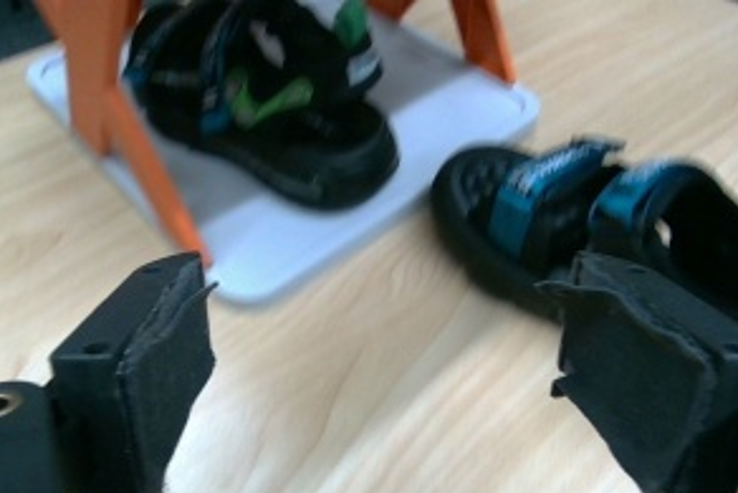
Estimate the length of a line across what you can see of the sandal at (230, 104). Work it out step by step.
Physical size ≈ 13.1 cm
Endpoints: (142, 104), (370, 104)
Size in the image = 370 - 142 = 228 px
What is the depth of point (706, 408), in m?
0.073
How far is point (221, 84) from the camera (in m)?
0.278
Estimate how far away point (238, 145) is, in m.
0.295
